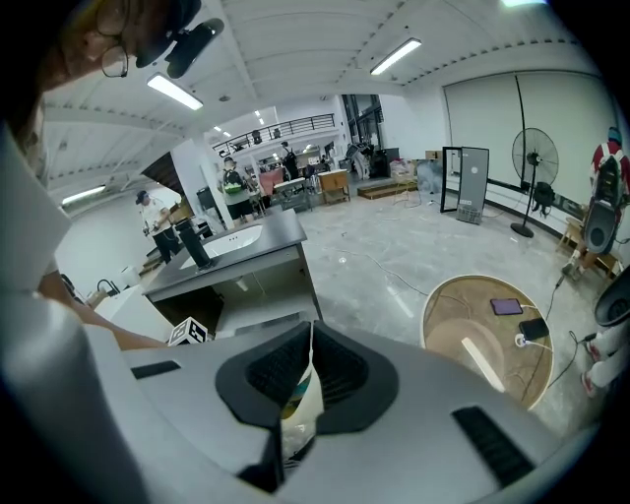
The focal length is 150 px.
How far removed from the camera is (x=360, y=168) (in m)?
4.364

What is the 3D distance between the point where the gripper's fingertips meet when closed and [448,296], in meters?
0.776

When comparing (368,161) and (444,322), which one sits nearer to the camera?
(444,322)

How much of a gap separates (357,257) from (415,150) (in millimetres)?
4004

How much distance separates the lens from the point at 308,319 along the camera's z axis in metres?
1.075

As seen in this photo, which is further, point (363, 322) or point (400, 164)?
point (400, 164)

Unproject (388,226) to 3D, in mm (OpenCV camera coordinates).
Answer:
(1052, -332, 1989)

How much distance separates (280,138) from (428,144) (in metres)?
4.537

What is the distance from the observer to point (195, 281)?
1.574ft

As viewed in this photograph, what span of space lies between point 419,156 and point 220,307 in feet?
16.968

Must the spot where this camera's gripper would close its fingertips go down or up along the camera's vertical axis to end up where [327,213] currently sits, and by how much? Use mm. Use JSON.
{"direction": "up", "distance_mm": 836}

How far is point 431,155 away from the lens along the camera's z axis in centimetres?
270.4

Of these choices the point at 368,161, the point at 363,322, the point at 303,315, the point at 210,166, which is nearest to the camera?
the point at 363,322

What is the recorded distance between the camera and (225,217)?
3338mm

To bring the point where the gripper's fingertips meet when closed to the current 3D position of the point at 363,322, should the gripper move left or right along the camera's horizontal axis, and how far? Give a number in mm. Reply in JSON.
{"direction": "right", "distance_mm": 345}

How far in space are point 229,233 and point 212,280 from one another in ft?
1.398

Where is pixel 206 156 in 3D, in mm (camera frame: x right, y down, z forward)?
(-2490, -2162, 2625)

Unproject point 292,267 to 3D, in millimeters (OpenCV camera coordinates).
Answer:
(-163, 128, 1096)

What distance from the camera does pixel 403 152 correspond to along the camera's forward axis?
3.620 meters

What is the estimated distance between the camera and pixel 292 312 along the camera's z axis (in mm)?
907

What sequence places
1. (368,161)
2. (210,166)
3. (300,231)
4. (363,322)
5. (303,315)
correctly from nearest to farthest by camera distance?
(300,231) → (363,322) → (303,315) → (210,166) → (368,161)

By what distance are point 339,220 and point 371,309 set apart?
1.875 metres

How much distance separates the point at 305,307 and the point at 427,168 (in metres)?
3.855

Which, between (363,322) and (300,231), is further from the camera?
(363,322)

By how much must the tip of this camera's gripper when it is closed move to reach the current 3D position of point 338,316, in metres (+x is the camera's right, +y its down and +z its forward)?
(0.179, 0.436, 0.927)

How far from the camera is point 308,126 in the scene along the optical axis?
4237 mm

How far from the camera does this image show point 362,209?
2.812 metres
